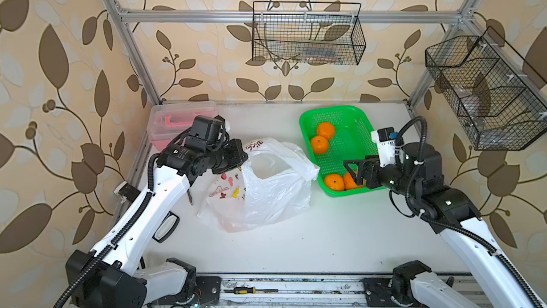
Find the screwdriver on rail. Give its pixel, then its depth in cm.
(239, 290), 74.4 cm
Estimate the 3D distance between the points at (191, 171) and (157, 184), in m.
0.065
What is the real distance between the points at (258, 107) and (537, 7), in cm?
93.7
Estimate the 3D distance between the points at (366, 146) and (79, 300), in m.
0.933
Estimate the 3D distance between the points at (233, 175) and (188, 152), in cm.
32.3
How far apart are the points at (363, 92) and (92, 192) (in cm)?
111.9
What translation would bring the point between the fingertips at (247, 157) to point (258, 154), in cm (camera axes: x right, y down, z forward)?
3.1, -0.8, -1.2
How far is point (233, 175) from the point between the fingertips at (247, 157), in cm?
10.4
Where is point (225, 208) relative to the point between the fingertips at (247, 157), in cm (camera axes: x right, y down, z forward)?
-7.0, 16.2, 4.3
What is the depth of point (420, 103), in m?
1.229
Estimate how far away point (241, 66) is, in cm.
111.6
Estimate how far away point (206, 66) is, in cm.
112.6
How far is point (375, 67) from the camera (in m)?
1.126
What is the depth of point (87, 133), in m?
0.807
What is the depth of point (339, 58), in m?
0.889
